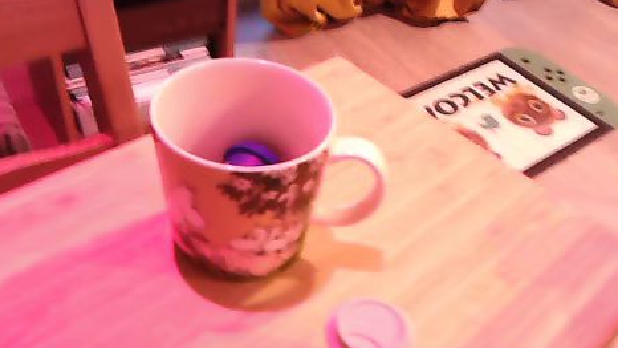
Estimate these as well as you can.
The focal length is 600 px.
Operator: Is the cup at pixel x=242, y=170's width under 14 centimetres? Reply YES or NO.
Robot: YES
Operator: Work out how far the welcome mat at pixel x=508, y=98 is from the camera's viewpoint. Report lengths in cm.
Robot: 174.9 centimetres
